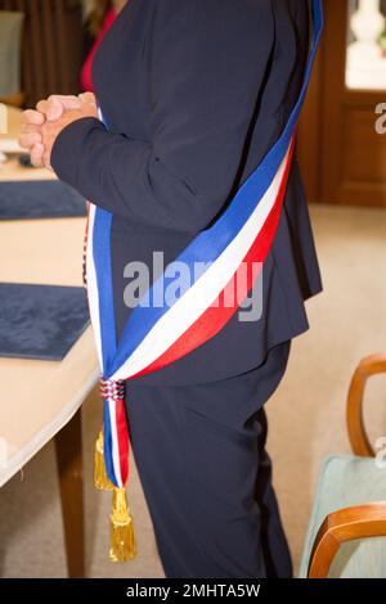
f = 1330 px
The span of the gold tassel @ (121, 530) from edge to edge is 5 cm.
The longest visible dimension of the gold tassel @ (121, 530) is 15 cm.
